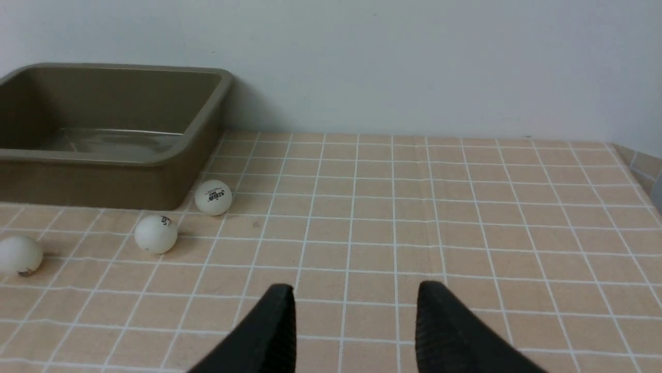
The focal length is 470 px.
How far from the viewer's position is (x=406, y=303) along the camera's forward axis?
17.02 inches

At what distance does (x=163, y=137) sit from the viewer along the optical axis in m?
0.669

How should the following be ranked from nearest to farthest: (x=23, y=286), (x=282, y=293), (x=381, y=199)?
(x=282, y=293) < (x=23, y=286) < (x=381, y=199)

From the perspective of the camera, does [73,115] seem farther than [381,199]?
Yes

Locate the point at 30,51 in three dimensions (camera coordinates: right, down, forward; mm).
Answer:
(-424, -195, 641)

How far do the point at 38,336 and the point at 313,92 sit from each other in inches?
16.43

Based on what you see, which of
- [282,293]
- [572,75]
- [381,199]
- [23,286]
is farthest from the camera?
[572,75]

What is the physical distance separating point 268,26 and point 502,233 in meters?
0.375

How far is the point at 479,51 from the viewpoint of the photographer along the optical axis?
1.923ft

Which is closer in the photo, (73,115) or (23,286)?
(23,286)

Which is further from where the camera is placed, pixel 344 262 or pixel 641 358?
pixel 344 262

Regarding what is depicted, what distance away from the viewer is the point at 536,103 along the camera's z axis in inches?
24.59

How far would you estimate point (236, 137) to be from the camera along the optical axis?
0.669m

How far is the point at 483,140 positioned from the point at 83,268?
1.685ft

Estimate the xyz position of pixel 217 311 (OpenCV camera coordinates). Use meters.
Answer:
(-0.112, 0.106, 0.429)

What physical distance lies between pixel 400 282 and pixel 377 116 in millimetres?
282

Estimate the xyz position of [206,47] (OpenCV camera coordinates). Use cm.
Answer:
(-17.6, -19.2, 61.4)

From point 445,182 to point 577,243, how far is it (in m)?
0.161

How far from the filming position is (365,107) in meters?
0.650

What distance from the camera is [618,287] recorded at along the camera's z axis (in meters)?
0.445

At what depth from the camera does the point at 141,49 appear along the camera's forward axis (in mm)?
624

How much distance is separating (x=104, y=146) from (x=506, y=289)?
1.795ft

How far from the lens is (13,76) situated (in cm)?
61.9
